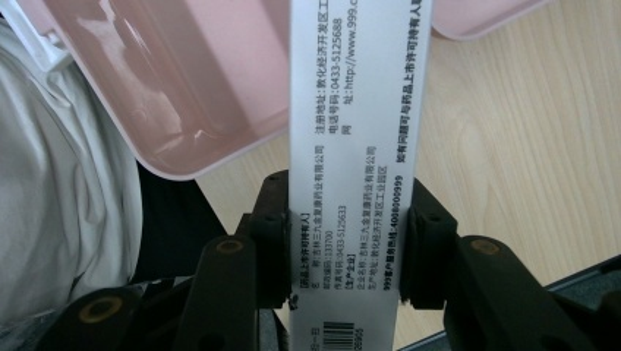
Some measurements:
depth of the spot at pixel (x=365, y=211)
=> Looks like 3.2 inches.
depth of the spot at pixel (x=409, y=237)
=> Looks like 3.2 inches.
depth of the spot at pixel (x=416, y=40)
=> Looks like 2.7 inches.
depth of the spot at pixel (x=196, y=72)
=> Looks like 10.9 inches.
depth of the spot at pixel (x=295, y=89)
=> Looks like 2.9 inches.
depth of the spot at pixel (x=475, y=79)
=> Looks like 11.6 inches.
